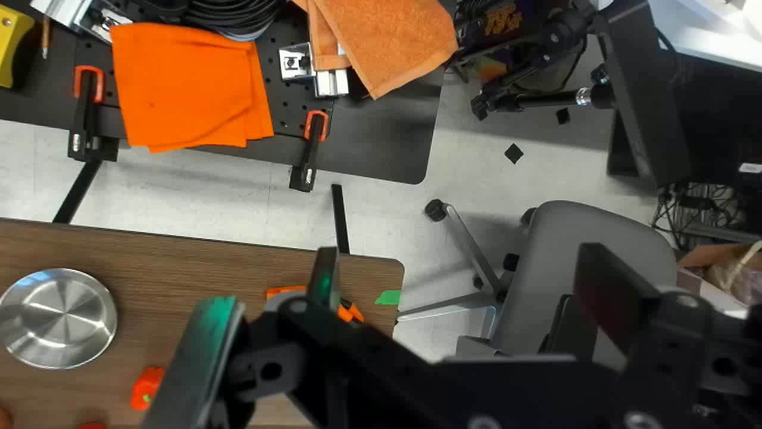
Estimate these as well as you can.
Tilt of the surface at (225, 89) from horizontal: 13 degrees
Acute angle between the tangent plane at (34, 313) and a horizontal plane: 7 degrees
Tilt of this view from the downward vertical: 20 degrees
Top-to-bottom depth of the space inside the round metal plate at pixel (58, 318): 2 cm
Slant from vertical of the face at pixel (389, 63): 80 degrees
